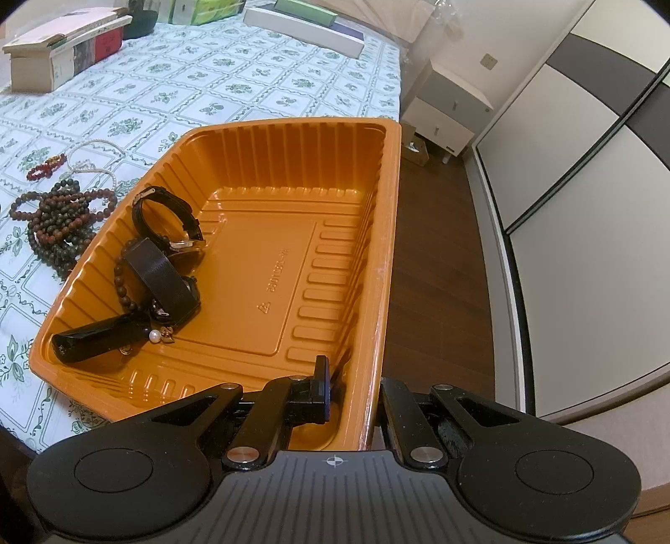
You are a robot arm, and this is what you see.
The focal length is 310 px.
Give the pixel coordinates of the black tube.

<96, 339>

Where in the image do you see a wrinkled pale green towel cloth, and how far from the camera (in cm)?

I'd need a view that shows the wrinkled pale green towel cloth, and this one doesn't.

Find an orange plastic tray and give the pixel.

<268, 151>

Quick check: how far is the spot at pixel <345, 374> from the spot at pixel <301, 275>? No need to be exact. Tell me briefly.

Around 12cm, point to point.

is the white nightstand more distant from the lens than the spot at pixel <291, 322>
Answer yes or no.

Yes.

